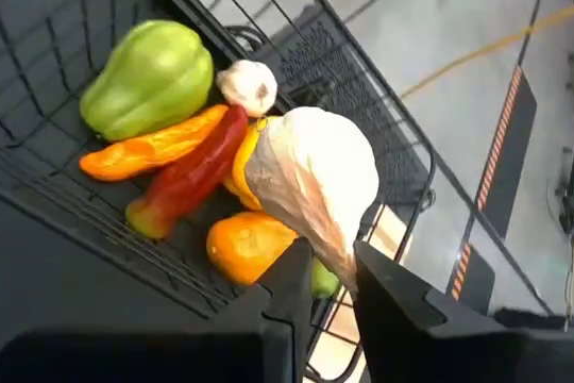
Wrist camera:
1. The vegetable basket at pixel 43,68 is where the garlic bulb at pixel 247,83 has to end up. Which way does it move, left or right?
Left.
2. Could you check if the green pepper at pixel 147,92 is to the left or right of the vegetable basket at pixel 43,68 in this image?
Right.
